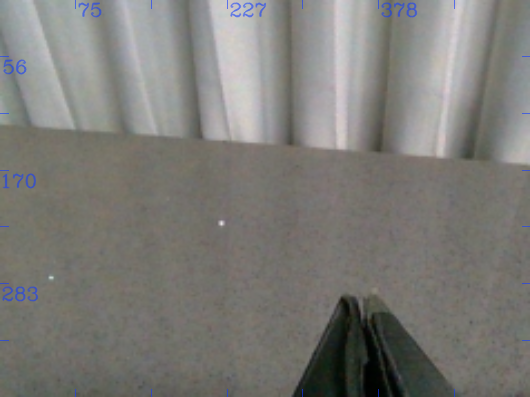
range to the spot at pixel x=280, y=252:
0.497 m
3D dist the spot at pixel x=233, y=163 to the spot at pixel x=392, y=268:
0.290 m
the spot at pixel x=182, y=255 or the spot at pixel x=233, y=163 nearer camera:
The spot at pixel x=182, y=255
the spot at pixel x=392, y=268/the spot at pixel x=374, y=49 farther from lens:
The spot at pixel x=374, y=49
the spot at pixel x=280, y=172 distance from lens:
0.652 m
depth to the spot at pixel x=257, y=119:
0.718 m
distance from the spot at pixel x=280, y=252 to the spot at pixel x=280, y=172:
0.178 m
